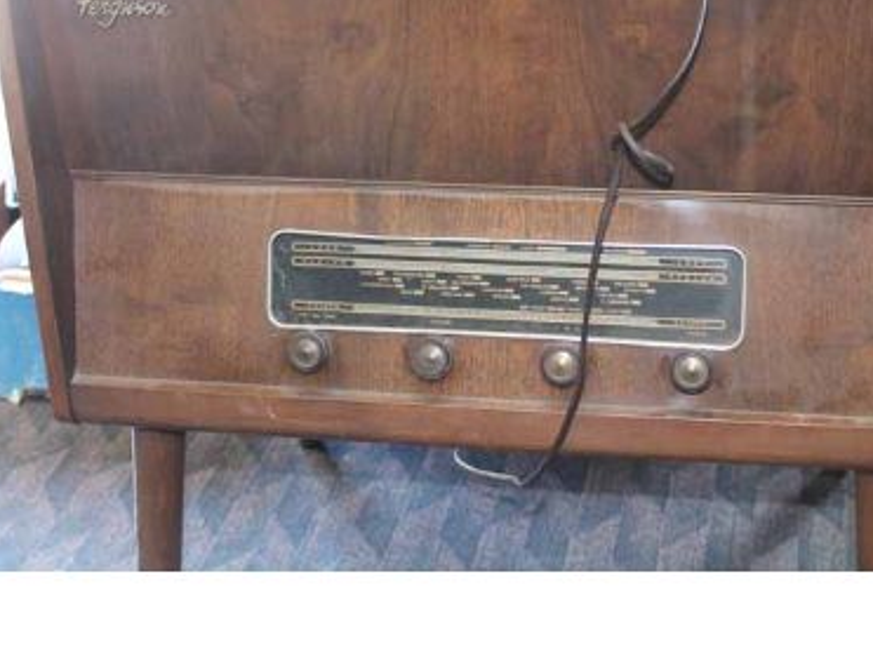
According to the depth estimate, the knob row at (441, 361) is 1.71 m from the camera.
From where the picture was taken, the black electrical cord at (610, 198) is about 1.66 m away.
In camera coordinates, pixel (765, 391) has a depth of 1.70 m.
